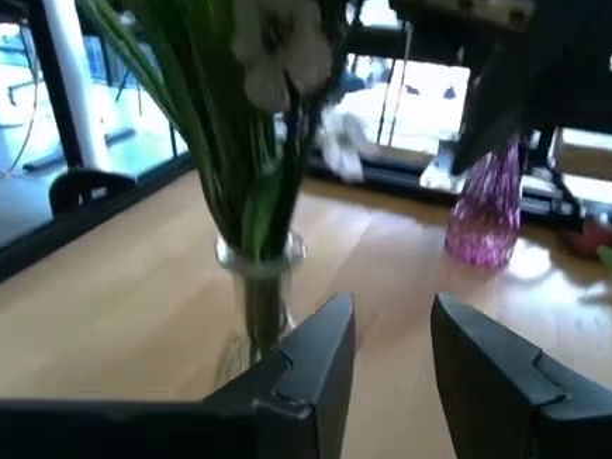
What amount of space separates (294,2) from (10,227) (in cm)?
248.3

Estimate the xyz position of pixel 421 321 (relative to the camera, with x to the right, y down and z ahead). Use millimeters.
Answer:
(93, 74, 360)

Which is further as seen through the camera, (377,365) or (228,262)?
(377,365)

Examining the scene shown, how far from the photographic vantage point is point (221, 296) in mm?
384

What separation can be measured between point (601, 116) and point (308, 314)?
25.6 centimetres

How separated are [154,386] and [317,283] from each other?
15.6cm

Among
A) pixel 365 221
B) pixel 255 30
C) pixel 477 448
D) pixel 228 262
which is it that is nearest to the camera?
pixel 477 448

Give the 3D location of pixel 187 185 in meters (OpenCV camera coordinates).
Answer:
(-0.140, -0.053, 0.565)

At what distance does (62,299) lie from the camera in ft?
1.238

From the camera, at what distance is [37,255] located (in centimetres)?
41.9

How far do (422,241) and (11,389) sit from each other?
35.6 centimetres

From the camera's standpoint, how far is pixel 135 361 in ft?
1.056

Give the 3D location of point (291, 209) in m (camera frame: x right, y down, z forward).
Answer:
(-0.005, -0.007, 0.169)

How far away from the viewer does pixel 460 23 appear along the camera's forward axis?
6.96 inches

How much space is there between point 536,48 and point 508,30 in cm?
2.3

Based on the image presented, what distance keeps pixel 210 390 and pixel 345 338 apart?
0.244m

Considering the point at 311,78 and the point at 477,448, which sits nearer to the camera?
the point at 477,448

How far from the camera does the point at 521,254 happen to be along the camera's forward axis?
44.8cm

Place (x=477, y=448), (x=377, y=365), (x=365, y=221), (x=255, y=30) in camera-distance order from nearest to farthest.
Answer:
(x=477, y=448) < (x=255, y=30) < (x=377, y=365) < (x=365, y=221)

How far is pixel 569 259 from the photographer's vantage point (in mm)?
439

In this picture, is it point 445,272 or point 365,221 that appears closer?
point 445,272

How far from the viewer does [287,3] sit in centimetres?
12.6

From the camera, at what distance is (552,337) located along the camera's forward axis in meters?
0.343
